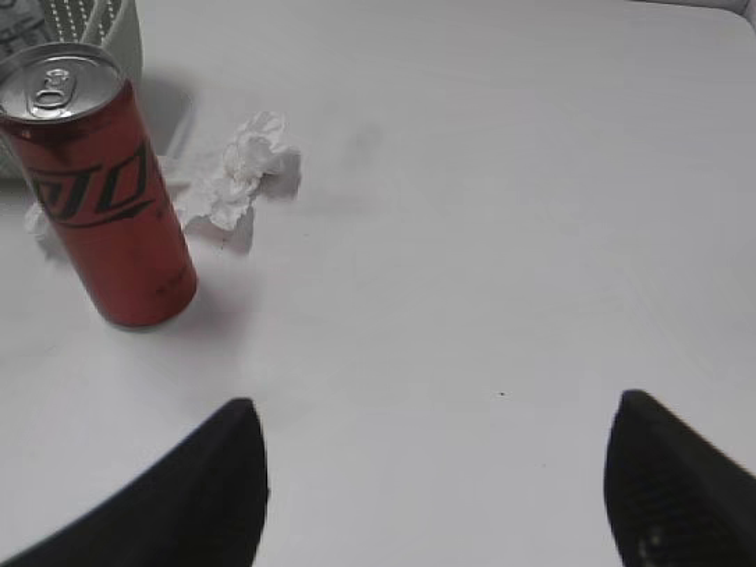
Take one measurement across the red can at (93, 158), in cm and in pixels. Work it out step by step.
True span ≈ 14.6 cm
Edges: (34, 47), (176, 314)
Span in the image = √((176 − 34)² + (314 − 47)²) = 302 px
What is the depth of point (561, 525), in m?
0.328
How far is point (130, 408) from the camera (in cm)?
34.9
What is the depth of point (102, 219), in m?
0.312
